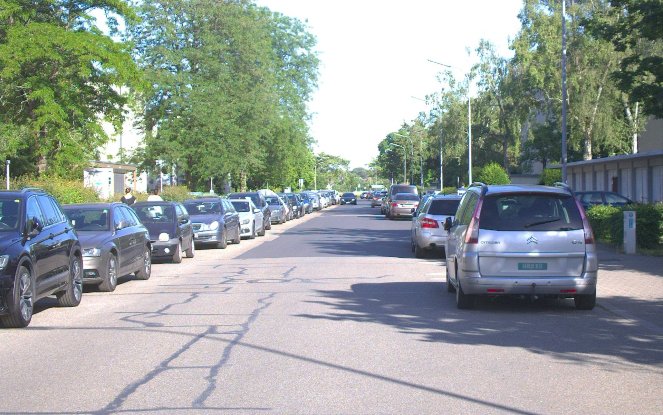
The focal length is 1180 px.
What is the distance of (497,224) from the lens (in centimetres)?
1476

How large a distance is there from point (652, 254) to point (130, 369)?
18.0m

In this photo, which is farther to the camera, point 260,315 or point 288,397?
point 260,315

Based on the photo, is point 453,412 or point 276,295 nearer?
point 453,412

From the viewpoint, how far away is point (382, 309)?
15.3m

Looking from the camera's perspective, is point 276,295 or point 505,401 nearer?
point 505,401

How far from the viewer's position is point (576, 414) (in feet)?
26.5

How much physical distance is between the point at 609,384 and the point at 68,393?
4222 millimetres

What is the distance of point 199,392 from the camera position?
8.86 m

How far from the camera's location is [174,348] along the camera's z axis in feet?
37.9

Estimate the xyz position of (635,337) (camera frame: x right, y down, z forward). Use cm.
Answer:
(323, 140, 1248)

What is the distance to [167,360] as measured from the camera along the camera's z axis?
419 inches

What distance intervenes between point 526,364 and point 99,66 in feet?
109

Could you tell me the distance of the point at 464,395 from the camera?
29.0 feet

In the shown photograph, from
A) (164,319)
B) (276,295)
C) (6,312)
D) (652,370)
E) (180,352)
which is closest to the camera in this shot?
(652,370)

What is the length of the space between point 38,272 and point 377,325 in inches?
159

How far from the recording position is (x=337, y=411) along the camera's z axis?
8.09 meters

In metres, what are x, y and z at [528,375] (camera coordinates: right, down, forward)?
(1.65, 1.41, 9.82)

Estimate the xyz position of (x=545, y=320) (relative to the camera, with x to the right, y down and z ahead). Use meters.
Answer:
(2.59, 1.39, 14.19)

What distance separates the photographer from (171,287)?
19486mm

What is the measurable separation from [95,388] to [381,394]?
2208mm

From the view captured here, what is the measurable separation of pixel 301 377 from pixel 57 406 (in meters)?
2.07

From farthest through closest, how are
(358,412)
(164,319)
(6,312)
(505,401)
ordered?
(164,319)
(6,312)
(505,401)
(358,412)
